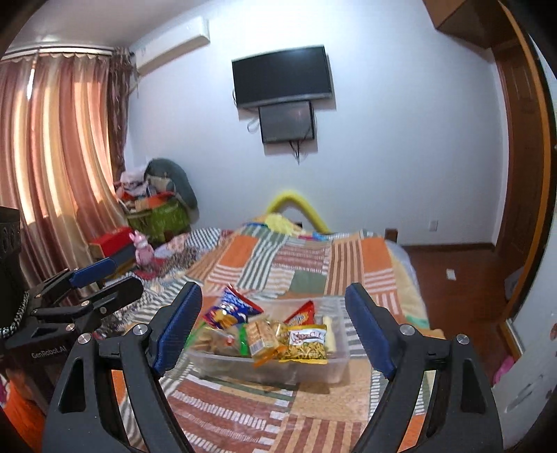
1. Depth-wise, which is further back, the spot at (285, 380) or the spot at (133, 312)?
spot at (133, 312)
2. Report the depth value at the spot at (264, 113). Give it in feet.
4.6
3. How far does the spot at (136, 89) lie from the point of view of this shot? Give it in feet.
5.2
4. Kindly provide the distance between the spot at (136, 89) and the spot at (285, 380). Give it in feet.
8.8
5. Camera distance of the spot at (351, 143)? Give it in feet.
4.7
